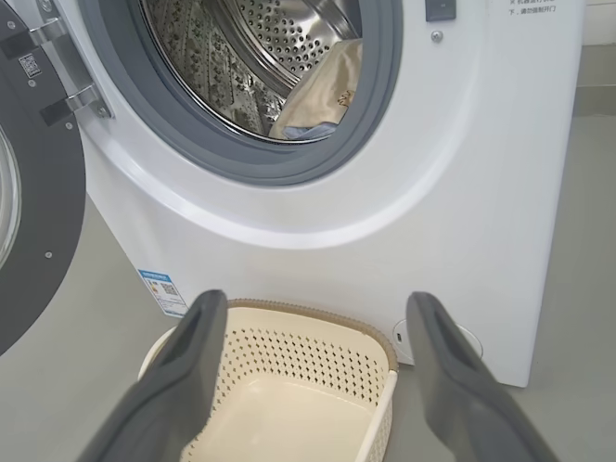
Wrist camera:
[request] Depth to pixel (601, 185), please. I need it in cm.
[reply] 77.9 centimetres
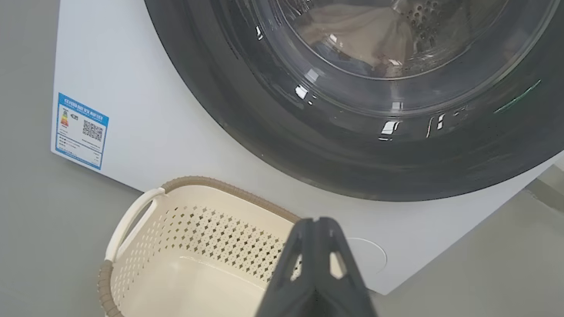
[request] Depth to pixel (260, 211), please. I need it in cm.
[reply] 51.6 centimetres
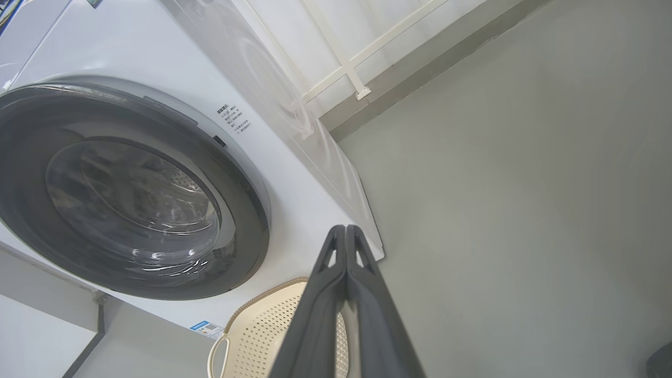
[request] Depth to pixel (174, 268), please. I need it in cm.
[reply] 53.6 centimetres
